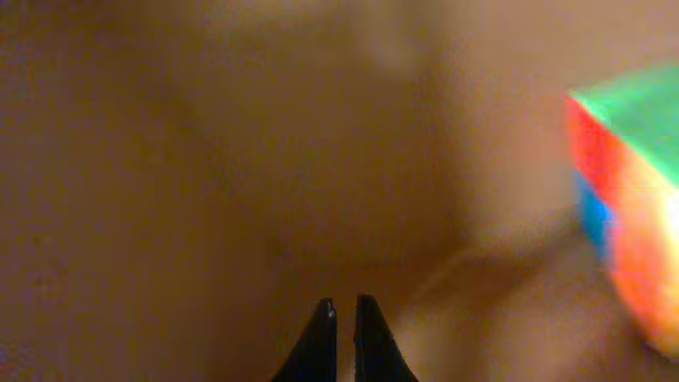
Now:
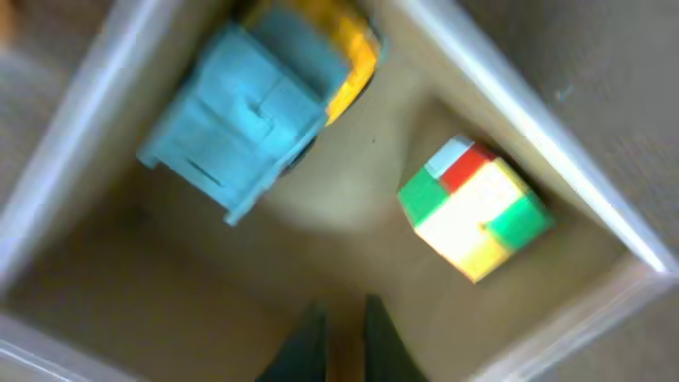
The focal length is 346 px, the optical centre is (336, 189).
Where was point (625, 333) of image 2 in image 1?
out of view
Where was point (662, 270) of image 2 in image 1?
out of view
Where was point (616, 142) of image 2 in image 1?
out of view
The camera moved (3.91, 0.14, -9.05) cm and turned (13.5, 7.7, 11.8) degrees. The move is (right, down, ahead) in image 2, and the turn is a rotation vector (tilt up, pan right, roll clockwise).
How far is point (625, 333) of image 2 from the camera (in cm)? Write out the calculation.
In image 1: out of view, so can't triangulate
Depth by eye ~ 26.3 cm
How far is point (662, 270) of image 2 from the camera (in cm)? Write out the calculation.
In image 1: out of view, so can't triangulate
Depth by eye ~ 12.1 cm
